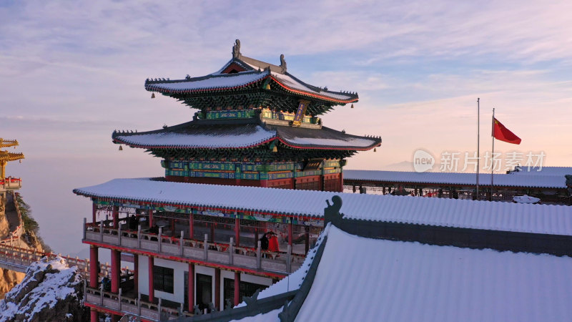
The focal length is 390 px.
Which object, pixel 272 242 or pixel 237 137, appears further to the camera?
pixel 237 137

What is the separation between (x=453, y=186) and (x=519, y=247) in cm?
2402

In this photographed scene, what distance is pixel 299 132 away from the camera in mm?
28359

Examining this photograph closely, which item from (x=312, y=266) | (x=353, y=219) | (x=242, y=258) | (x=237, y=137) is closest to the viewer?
(x=312, y=266)

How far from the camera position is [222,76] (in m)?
29.6

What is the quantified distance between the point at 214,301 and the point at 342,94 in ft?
69.2

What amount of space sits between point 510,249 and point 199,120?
78.5 feet

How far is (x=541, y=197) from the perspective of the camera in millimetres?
29641

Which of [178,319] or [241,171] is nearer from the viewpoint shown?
[178,319]

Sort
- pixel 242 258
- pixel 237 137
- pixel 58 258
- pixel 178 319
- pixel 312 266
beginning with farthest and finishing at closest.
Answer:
1. pixel 58 258
2. pixel 237 137
3. pixel 242 258
4. pixel 312 266
5. pixel 178 319

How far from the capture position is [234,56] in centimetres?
3030

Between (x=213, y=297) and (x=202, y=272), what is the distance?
140cm

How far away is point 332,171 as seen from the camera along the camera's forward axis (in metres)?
31.5

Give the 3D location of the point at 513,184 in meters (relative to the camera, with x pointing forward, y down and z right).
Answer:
(29.23, 1.78, 16.86)

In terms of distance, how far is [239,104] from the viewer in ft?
90.2

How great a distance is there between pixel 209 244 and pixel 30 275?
16958mm

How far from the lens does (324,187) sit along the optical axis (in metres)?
30.5

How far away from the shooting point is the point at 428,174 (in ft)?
111

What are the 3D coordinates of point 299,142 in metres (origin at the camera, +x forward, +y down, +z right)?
(24.03, -1.11, 0.85)

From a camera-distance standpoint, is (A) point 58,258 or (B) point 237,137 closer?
(B) point 237,137

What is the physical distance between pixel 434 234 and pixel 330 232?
2.44 m

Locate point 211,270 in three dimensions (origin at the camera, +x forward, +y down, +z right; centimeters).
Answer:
(2058, 570, -387)

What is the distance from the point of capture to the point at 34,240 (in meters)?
46.3
